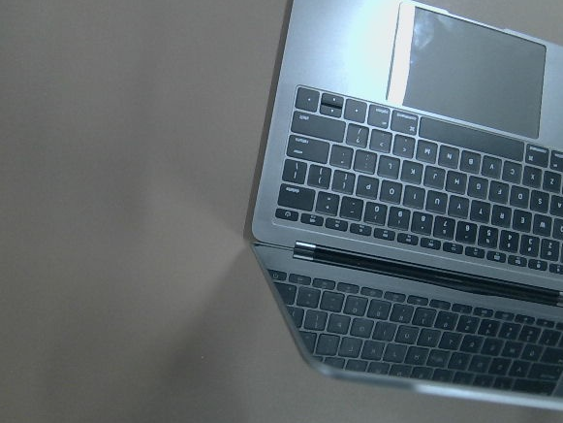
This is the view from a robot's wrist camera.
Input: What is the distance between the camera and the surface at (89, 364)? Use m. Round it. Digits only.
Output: 0.30
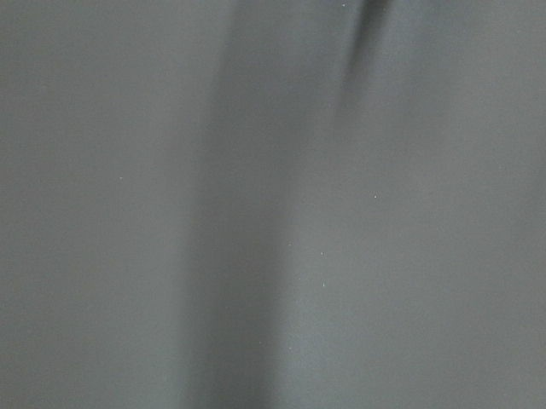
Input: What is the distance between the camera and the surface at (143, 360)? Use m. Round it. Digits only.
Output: 0.41
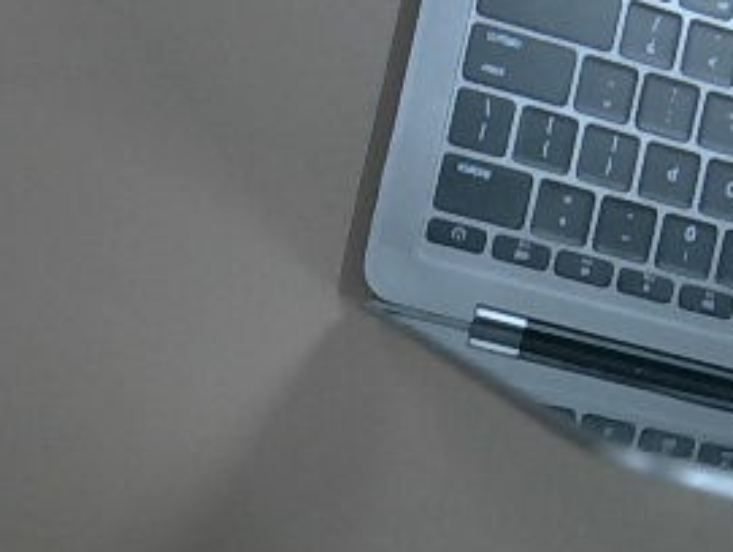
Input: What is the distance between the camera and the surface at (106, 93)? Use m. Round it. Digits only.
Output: 0.35
